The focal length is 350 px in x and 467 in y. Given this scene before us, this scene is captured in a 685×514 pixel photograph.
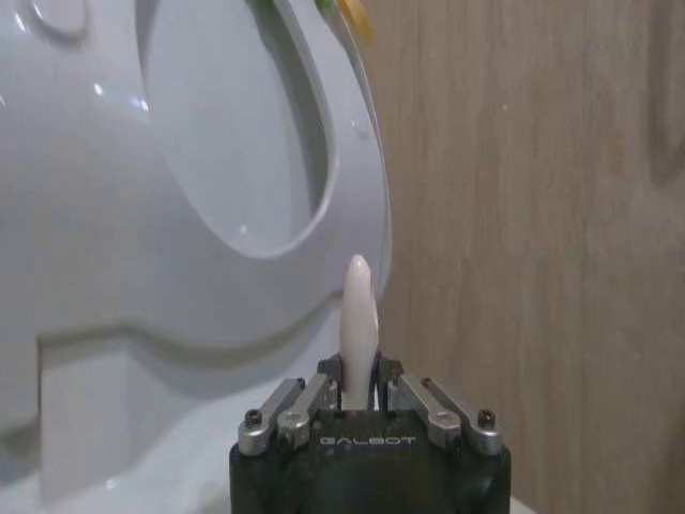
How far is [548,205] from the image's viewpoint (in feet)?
1.950

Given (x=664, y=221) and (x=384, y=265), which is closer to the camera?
(x=384, y=265)

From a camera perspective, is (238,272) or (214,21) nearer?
(238,272)

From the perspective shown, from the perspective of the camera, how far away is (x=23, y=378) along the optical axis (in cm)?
20.7

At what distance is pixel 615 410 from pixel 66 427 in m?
0.675

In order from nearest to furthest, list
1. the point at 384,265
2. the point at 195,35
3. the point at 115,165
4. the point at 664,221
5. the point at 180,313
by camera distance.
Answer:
1. the point at 115,165
2. the point at 180,313
3. the point at 195,35
4. the point at 384,265
5. the point at 664,221

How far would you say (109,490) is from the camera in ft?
0.782

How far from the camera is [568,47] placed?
22.70 inches

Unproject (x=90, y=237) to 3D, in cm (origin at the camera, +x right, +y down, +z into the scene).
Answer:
(-15.4, -1.0, 21.0)

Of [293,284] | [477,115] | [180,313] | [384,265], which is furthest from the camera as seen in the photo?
[477,115]

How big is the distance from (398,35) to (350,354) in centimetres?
76.2

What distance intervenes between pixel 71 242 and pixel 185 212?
0.066 meters

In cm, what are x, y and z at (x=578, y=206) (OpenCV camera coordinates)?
(38.4, -6.6, 56.4)

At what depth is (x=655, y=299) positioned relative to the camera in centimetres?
49.7

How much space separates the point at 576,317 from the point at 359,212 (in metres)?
0.416

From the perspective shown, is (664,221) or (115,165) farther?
(664,221)

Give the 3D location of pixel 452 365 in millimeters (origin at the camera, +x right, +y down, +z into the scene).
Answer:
(220, 162, 709)

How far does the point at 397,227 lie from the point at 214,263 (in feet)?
1.945

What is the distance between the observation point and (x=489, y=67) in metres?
0.666

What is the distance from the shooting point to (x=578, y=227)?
564 mm

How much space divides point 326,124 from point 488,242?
0.408m

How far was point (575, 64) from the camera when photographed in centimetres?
57.0

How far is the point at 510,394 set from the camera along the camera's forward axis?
633mm
